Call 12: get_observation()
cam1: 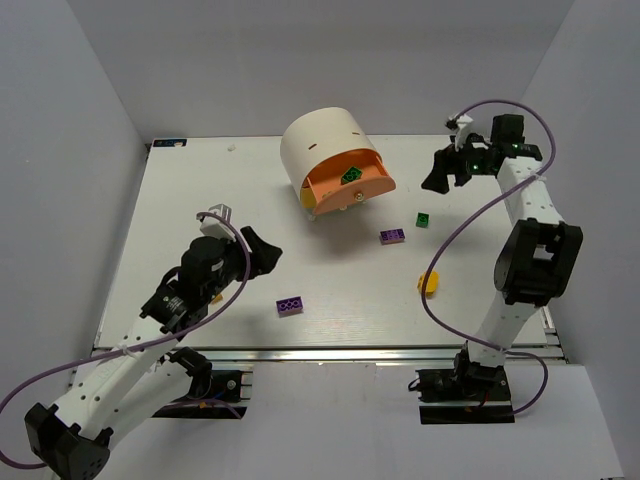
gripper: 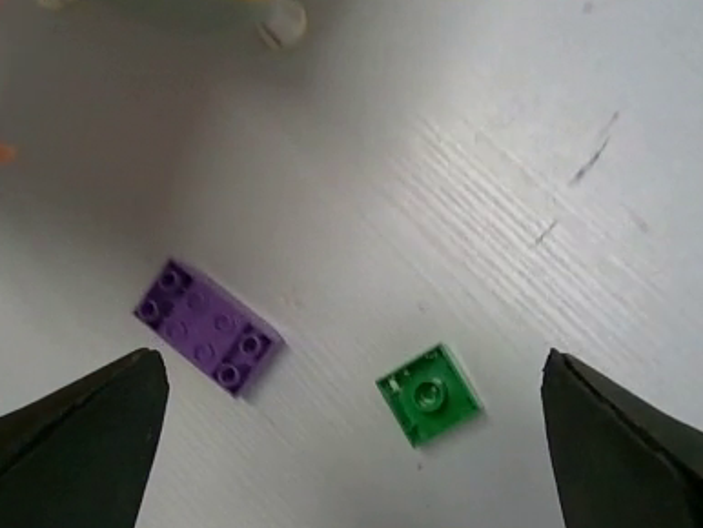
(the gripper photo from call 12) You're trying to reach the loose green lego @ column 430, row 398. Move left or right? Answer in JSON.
{"estimate": "right"}
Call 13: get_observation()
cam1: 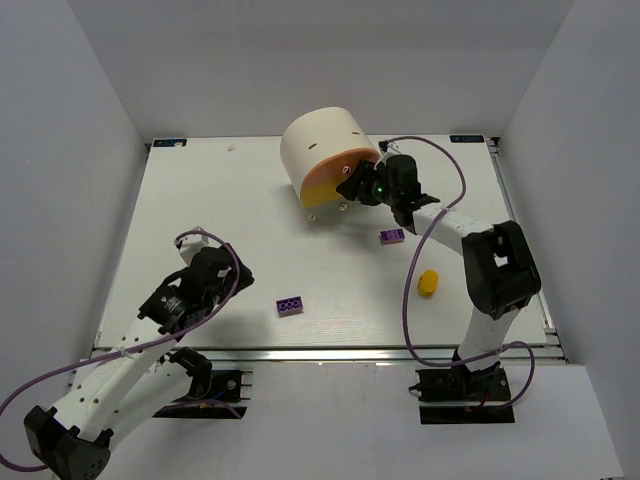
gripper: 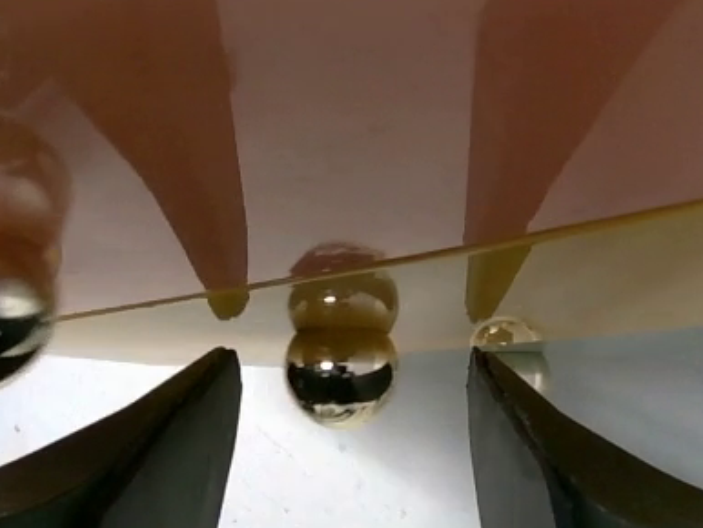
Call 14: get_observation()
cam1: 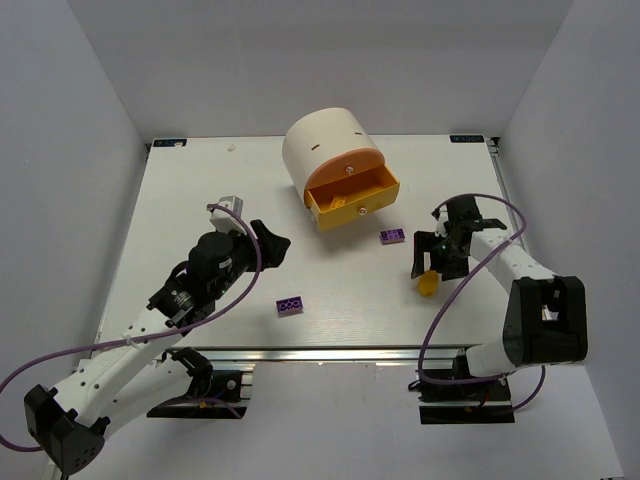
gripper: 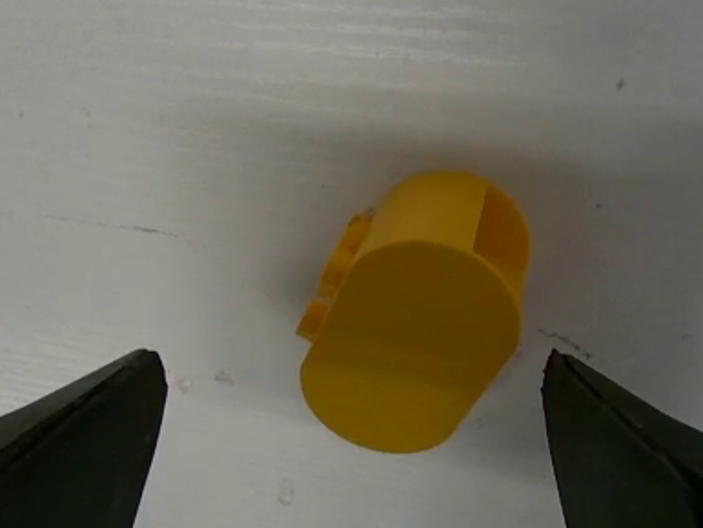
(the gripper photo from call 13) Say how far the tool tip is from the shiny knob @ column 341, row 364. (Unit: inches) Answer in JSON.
{"estimate_in": 0.9}
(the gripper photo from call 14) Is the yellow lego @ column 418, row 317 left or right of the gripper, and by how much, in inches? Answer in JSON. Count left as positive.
{"left_in": -0.5}
